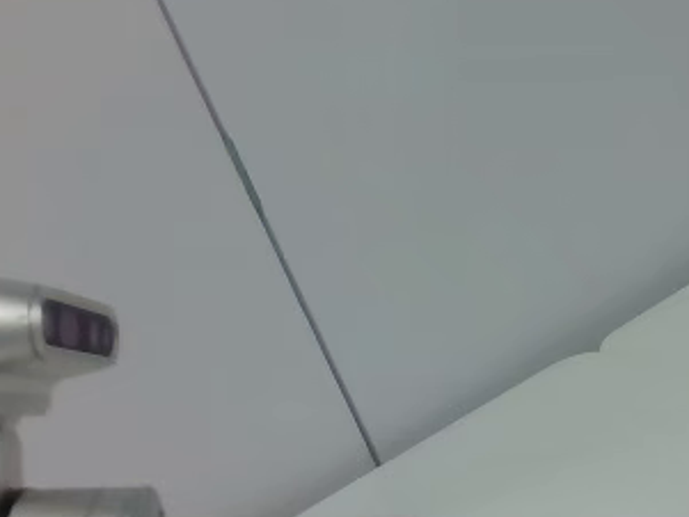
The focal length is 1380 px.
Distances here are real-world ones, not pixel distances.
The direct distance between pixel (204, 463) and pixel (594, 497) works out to 10.8in.
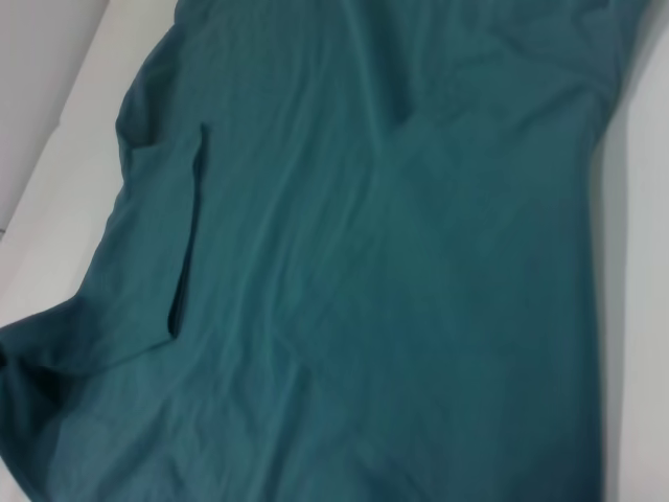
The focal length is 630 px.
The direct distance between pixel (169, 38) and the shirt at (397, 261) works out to 17.2in.
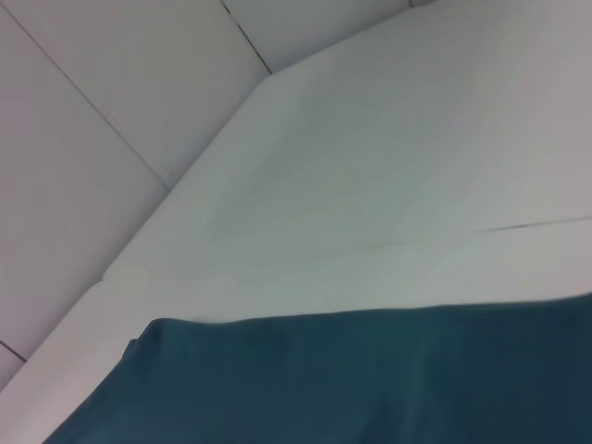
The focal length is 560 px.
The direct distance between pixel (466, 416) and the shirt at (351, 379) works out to 3.8in.
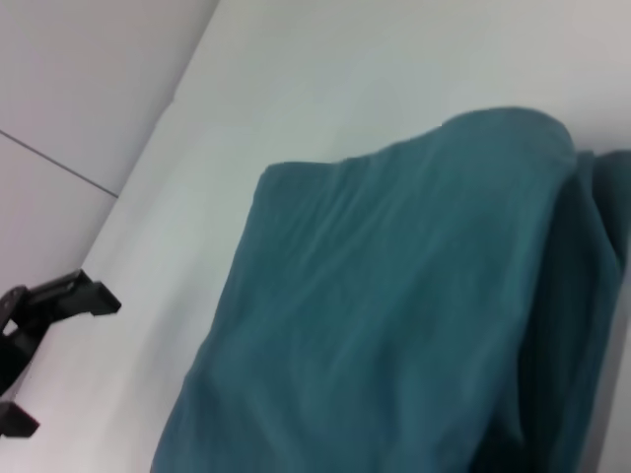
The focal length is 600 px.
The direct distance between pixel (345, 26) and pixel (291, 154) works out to 5.3in.
